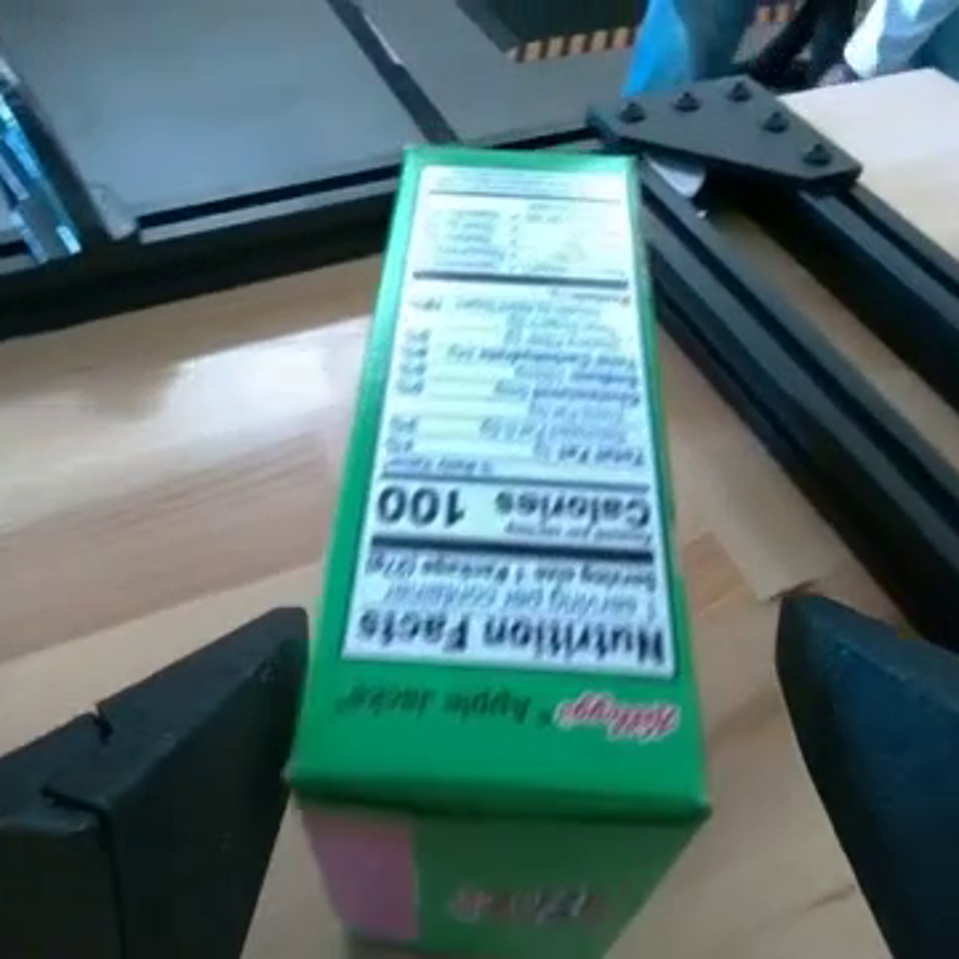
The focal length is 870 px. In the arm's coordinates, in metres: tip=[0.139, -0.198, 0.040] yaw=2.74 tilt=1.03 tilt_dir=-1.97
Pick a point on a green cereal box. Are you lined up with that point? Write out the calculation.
Green cereal box: at (512, 574)
Where the gripper would land, going straight down: (550, 628)
Error right in the image ≈ -0.005 m
Error up in the image ≈ 0.000 m
Image right, in the arm's axes = (cos(yaw), sin(yaw)) = (cos(2.74), sin(2.74)) = (-0.920, 0.391)
Image up, in the arm's axes = (-sin(yaw), cos(yaw)) = (-0.391, -0.920)
Move = error right * image right + error up * image up = -0.005 * (-0.920, 0.391) + 0.000 * (-0.391, -0.920) = (0.005, -0.002) m
Goal = tip + move = (0.139, -0.198) + (0.005, -0.002) = (0.144, -0.200) m
Distance to move = sqrt(0.005^2 + (-0.002)^2) = 0.005 m
Lined up (within 0.02 m)? 0.005 < 0.02, so yes
